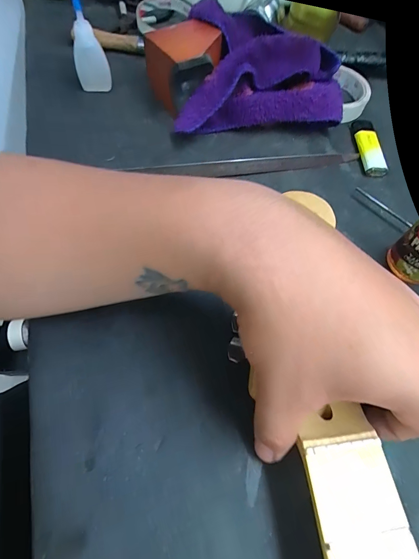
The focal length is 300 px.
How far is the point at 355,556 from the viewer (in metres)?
0.140

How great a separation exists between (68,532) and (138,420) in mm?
62

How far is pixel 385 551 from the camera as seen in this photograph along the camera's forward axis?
0.142 m

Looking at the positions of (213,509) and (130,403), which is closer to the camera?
(213,509)

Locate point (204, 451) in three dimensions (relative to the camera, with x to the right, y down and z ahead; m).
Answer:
(-0.003, 0.105, 0.188)

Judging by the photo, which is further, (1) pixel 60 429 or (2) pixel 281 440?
(1) pixel 60 429

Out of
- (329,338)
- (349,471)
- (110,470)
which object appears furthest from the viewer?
(110,470)

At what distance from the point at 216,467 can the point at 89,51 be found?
0.390 metres

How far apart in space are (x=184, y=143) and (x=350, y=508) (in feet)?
1.046

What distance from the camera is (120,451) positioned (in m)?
0.186

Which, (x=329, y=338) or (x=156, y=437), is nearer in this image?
(x=329, y=338)

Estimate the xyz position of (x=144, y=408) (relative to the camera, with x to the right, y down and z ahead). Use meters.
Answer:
(-0.042, 0.083, 0.198)

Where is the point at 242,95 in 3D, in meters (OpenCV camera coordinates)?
(0.034, -0.188, 0.308)

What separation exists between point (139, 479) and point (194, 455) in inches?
1.32

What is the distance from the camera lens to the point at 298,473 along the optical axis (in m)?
0.179

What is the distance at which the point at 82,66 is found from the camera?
31.7cm

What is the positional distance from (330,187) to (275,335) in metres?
0.224

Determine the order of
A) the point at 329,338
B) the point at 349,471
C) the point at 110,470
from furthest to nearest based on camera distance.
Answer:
the point at 110,470 → the point at 349,471 → the point at 329,338

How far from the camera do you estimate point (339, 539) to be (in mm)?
143

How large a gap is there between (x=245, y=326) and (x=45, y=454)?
14.8 cm

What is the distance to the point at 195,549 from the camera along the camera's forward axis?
0.166m

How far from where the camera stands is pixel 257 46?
0.311 m

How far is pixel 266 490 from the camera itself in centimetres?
17.9
